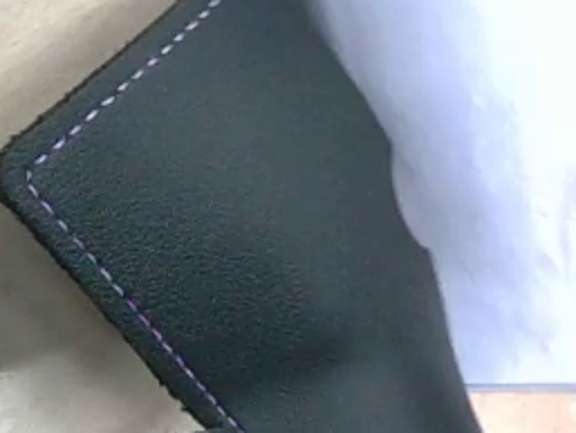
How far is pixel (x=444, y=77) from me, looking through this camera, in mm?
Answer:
About 167 mm.
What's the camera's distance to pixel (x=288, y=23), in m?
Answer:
About 0.170 m.
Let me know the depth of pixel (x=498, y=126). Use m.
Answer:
I'd estimate 0.167 m.
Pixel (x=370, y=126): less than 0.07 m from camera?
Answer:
No.
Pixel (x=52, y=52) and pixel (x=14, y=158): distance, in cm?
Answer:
It comes to 3.5 cm.
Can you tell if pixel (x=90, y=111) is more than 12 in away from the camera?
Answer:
No.
